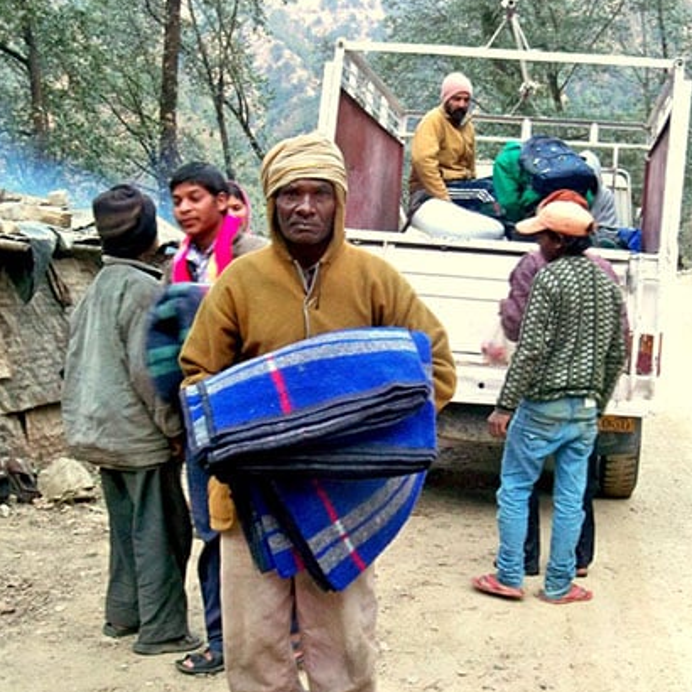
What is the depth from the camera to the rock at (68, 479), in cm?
582.8
